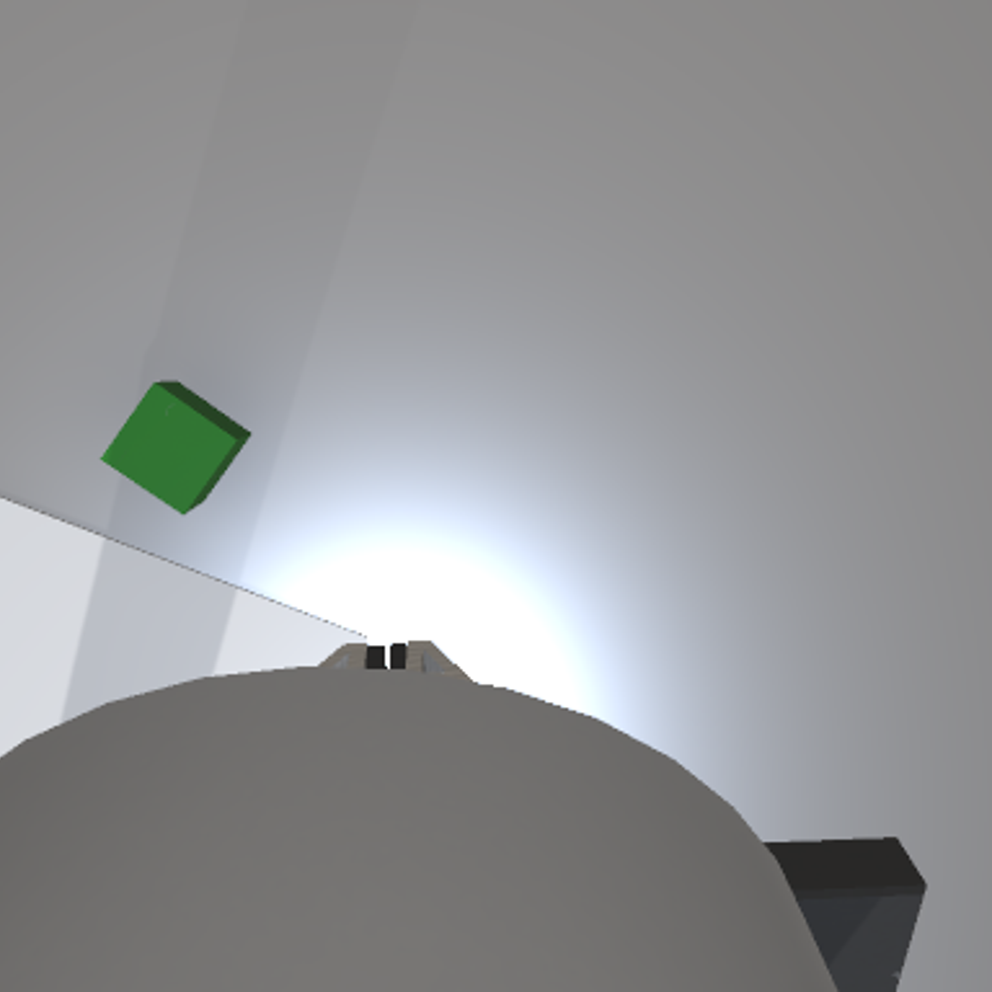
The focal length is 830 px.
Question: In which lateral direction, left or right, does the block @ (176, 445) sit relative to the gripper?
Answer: left

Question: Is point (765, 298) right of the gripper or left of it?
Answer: right

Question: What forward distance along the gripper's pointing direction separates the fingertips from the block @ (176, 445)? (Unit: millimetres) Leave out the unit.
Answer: 152

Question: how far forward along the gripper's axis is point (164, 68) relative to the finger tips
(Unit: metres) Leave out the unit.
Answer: 0.214

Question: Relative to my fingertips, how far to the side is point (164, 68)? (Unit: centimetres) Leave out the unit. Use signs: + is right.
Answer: -8.4

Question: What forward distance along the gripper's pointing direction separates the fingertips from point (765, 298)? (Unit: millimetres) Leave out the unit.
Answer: 204

